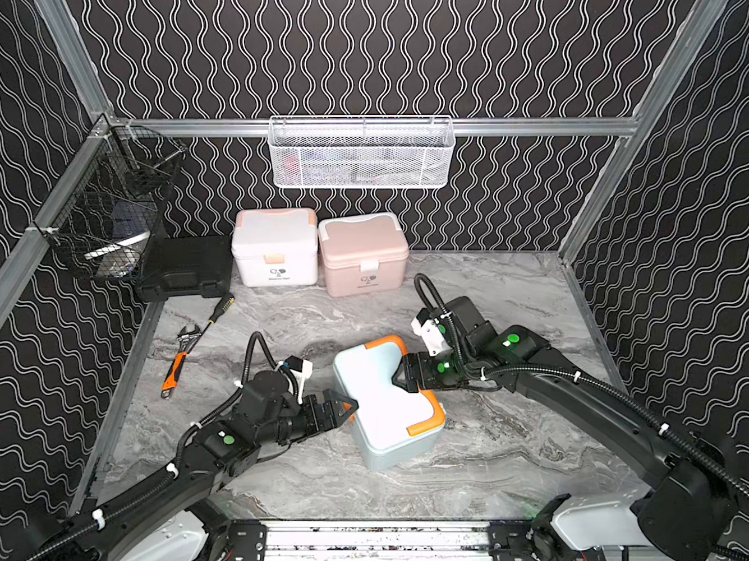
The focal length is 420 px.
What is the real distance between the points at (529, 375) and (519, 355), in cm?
3.3
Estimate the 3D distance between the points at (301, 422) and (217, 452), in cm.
15.4
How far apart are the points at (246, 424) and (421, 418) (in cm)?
31.9
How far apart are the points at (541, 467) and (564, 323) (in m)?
0.395
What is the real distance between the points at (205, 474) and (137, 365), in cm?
59.9
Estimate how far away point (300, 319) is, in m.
1.087
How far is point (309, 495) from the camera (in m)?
0.820
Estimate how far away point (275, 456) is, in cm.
68.9
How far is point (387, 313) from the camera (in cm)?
109.4
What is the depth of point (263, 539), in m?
0.761
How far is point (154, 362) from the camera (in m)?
1.004
